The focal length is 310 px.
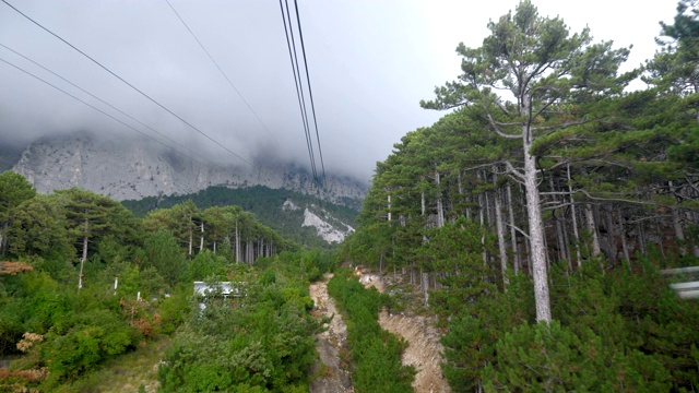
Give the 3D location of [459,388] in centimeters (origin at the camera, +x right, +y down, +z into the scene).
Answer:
(398, 694, 1116)

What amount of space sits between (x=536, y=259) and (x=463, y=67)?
7.43 m

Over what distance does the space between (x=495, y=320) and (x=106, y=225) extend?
37.1 metres

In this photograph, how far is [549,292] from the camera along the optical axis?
10.0 metres

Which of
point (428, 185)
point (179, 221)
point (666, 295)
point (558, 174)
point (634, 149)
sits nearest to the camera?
point (666, 295)

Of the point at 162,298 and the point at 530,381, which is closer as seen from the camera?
the point at 530,381

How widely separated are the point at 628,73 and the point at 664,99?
4.80ft

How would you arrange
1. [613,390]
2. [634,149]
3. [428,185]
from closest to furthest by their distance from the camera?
[613,390] < [634,149] < [428,185]

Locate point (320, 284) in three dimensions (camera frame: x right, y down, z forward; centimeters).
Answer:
(-347, 1054, 3691)

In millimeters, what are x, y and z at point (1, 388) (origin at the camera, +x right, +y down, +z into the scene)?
(-11241, 6194, 9953)

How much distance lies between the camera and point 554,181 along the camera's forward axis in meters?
19.2

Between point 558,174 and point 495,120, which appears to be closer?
point 495,120

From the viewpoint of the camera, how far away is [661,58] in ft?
49.4

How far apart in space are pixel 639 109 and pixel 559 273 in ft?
21.2

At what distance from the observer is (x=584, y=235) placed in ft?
30.5

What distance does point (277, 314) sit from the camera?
53.2 feet

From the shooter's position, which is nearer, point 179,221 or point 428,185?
point 428,185

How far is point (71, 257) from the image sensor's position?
27828 mm

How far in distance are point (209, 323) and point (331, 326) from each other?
36.8 feet

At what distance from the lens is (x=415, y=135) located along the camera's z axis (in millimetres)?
27359

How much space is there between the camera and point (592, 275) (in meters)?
8.48

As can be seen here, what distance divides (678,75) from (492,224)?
11.2m

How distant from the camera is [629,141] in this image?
917 centimetres
